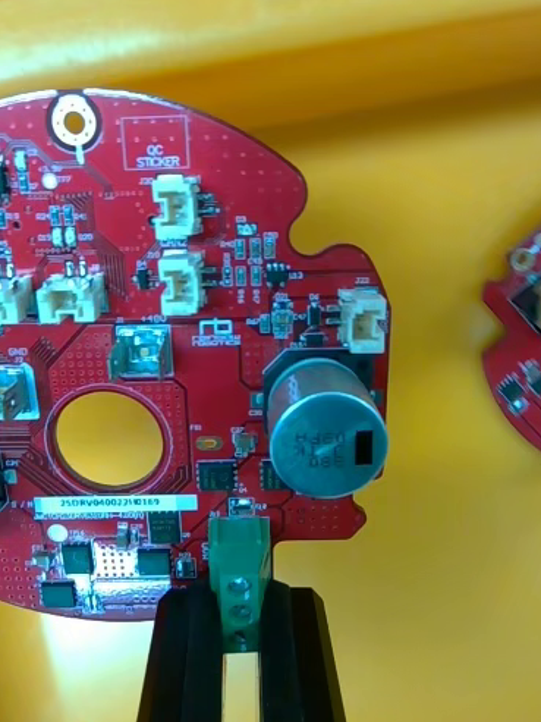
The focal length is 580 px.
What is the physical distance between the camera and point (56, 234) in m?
0.088

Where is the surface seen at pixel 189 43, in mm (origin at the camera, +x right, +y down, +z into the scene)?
(-12, -49, 86)

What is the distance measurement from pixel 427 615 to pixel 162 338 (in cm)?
15.5

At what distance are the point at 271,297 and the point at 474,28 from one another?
0.184 ft

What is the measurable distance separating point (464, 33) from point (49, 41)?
68 millimetres

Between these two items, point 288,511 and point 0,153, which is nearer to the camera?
point 0,153

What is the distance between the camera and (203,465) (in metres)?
0.104

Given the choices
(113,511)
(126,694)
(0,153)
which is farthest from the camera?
(126,694)

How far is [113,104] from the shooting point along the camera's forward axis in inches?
3.17

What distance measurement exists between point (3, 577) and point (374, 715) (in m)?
0.157

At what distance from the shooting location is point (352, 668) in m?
0.204

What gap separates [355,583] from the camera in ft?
0.636

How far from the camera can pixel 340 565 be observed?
0.191m

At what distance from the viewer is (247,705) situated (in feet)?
0.667

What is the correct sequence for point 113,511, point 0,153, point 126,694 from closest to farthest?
point 0,153, point 113,511, point 126,694

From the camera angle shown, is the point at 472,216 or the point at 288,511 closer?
the point at 288,511

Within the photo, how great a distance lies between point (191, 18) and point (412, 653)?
20.3cm

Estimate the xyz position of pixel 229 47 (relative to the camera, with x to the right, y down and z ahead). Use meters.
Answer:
(-0.006, -0.049, 0.087)

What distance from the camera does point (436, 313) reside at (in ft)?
0.551

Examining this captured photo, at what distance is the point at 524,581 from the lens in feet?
0.651

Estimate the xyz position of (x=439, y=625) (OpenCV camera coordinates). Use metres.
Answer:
(0.057, 0.090, 0.201)

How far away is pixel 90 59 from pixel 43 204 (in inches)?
0.94

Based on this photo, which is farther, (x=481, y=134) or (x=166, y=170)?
(x=481, y=134)
